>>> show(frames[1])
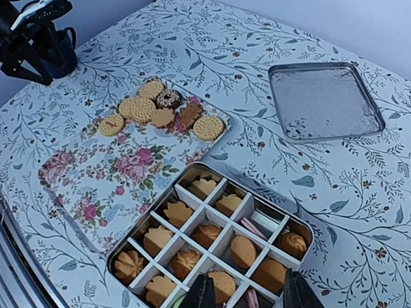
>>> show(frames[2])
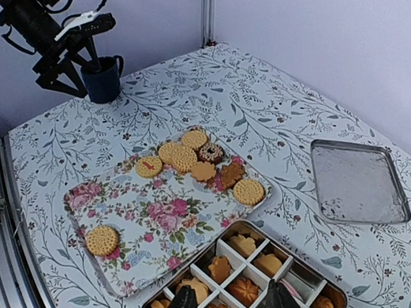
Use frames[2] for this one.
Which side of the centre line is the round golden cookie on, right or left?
left
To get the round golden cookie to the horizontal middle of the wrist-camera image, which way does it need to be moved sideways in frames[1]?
right
